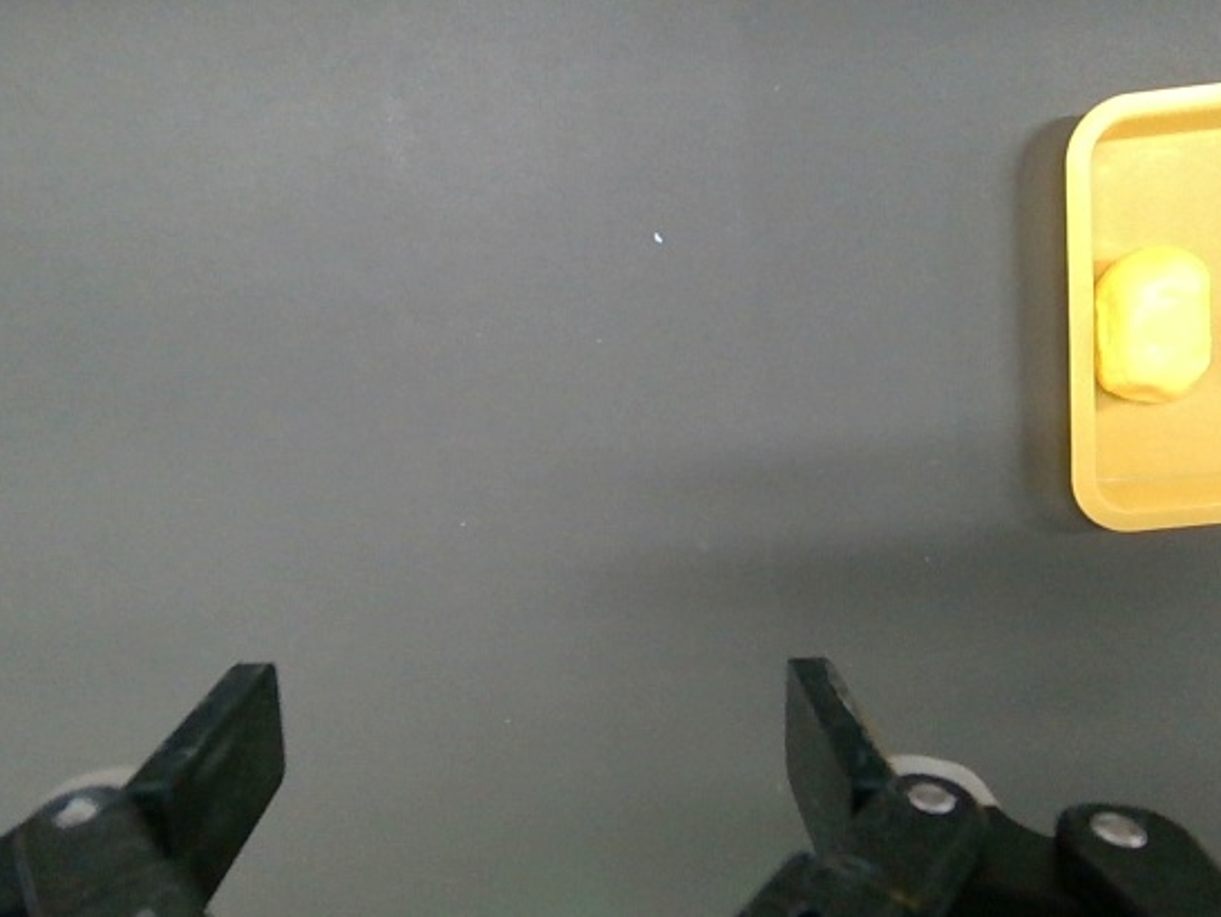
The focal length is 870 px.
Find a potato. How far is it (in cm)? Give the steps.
Position in the image: (1150, 323)
Edges: (1152, 247), (1152, 403)
Size in the image = 403 - 247 = 156 px
True size ≈ 9.2 cm
Depth = focal length × true size / size in the image = 870 × 9.2 / 156 = 51.3 cm
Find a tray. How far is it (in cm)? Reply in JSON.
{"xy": [1213, 157], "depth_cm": 52.2}
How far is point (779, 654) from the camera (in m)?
0.583
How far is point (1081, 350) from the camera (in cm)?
52.0
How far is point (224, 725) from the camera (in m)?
0.129
